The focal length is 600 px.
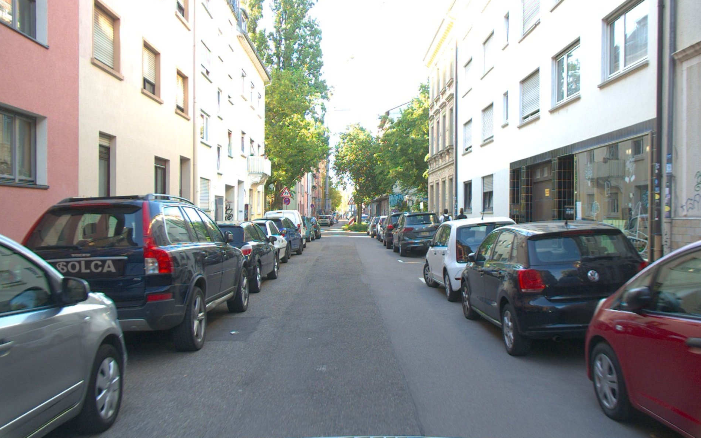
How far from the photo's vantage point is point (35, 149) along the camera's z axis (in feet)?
40.0

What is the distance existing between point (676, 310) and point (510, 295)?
3.27 metres

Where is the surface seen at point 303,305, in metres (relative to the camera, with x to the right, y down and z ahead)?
(-0.80, 1.40, 10.18)

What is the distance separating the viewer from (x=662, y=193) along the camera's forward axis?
10881mm

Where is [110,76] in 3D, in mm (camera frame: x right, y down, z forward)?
(-6210, -3510, 15502)

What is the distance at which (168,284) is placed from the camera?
623 centimetres

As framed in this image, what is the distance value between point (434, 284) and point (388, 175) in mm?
31087

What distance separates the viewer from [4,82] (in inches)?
417

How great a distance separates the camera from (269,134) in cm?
5201

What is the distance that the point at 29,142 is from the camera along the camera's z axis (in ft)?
38.9

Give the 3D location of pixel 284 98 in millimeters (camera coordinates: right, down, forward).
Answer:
(-5752, -10077, 52421)

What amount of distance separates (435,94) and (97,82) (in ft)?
88.6

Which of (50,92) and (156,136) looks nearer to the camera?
(50,92)

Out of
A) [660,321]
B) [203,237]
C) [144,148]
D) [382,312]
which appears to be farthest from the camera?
[144,148]

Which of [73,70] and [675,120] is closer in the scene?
[675,120]

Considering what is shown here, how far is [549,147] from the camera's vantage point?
17122 mm

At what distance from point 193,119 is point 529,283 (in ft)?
63.9

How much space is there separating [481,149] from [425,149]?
22432mm

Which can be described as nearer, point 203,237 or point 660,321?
point 660,321

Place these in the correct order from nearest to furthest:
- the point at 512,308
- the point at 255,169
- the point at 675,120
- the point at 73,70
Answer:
the point at 512,308
the point at 675,120
the point at 73,70
the point at 255,169

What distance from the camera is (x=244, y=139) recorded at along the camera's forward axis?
36909 mm

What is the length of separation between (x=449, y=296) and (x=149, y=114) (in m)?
11.5

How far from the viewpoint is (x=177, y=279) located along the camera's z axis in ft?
20.9
